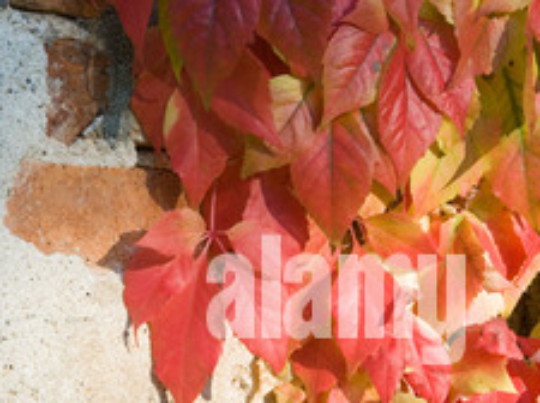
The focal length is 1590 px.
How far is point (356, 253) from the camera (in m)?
1.076
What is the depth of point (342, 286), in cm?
105.7
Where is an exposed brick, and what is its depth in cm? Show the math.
Location: (87, 209)
Edges: (6, 214), (178, 205)
Apparent size = sqrt((178 - 6)**2 + (214 - 205)**2) = 172 px
True size ~ 11.4 cm
Depth = focal length * true size / apparent size = 1590 * 11.4 / 172 = 105.4 cm
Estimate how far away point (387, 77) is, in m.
1.040
